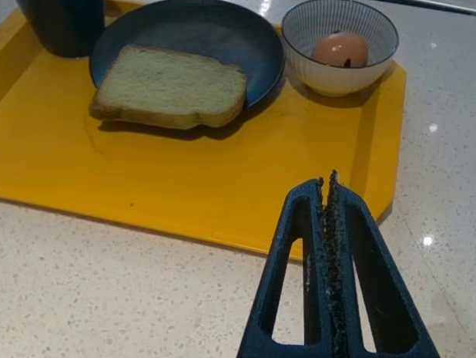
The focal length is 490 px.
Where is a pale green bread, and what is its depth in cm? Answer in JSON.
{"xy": [175, 89], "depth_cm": 46.5}
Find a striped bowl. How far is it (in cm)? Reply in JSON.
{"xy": [322, 16], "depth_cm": 51.3}
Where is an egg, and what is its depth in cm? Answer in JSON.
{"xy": [343, 47], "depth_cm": 49.4}
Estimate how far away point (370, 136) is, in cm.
44.6
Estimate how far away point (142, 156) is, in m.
0.459
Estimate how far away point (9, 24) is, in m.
0.523
